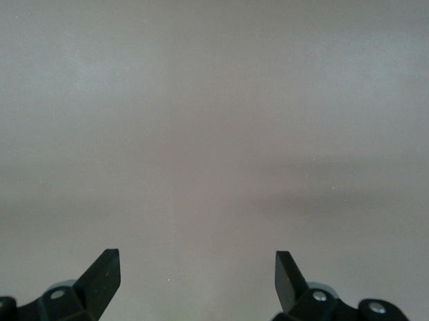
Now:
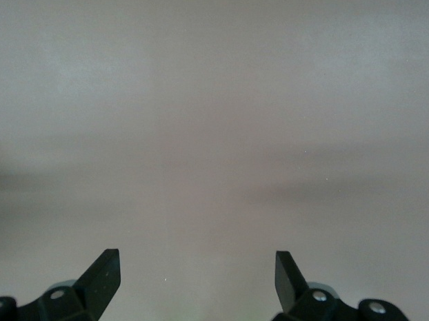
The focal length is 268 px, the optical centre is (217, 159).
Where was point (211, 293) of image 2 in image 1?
[212, 294]
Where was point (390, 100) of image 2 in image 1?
[398, 114]
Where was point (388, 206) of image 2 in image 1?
[392, 217]
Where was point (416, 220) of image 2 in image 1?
[418, 232]
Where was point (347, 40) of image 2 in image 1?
[359, 54]
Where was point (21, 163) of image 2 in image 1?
[35, 156]
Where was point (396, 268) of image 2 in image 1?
[397, 279]
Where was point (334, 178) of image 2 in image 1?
[340, 187]
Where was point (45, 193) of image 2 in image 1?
[56, 187]
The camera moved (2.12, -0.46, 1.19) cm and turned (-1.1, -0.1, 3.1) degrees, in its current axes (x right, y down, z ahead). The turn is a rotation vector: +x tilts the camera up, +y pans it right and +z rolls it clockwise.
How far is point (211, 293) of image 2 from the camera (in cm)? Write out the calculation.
In image 1: (212, 294)
Lens distortion: small
Corrected for the turn = (212, 294) rotated by (1.1, 0.1, -3.1) degrees = (220, 288)
Disparity in x = 220 - 211 = 9 px, too small to triangulate
Depth by eye ≈ 62.4 cm
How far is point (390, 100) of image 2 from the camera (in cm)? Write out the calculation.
In image 1: (398, 114)
Lens distortion: small
Corrected for the turn = (398, 114) rotated by (1.1, 0.1, -3.1) degrees = (397, 99)
Disparity in x = 397 - 390 = 7 px, too small to triangulate
Depth by eye ≈ 54.1 cm
